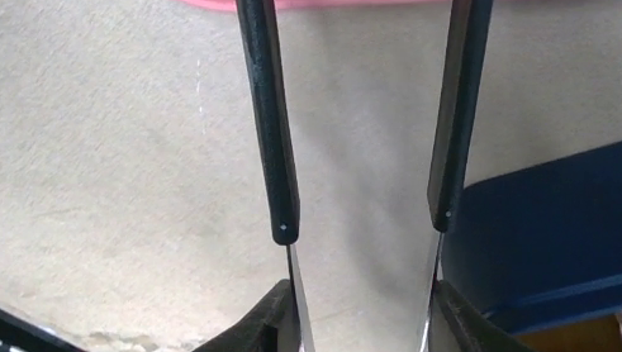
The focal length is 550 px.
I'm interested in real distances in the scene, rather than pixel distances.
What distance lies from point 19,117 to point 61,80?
0.83 inches

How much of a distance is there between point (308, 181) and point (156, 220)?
0.058 metres

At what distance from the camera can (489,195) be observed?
174 mm

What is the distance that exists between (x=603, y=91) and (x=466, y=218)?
5.5cm

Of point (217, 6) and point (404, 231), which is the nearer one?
point (217, 6)

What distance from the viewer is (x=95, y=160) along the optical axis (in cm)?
18.6

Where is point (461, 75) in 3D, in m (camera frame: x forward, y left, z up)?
(0.115, -0.032, 0.021)

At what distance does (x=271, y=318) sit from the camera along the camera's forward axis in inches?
4.30

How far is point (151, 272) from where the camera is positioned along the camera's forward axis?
0.218 metres

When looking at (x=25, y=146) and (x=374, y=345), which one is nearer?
(x=25, y=146)

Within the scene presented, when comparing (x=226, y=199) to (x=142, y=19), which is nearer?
(x=142, y=19)

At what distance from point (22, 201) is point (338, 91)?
11.8 cm

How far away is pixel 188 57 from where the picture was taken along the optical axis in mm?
162

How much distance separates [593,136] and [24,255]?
0.679 feet

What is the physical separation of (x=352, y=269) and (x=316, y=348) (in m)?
0.056

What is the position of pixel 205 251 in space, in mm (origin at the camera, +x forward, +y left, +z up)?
(209, 39, -28)

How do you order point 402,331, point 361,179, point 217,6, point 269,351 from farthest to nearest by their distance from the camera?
point 402,331 > point 361,179 > point 217,6 > point 269,351

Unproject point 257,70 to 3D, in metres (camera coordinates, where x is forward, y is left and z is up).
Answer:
(0.112, 0.010, 0.020)

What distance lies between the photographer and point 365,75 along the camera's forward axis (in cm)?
16.0

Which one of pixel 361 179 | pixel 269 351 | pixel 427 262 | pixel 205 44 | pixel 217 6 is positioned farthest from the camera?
pixel 427 262

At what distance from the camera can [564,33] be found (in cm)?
14.7

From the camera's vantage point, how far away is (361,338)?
0.779ft

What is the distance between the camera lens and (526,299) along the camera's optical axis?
5.50 inches
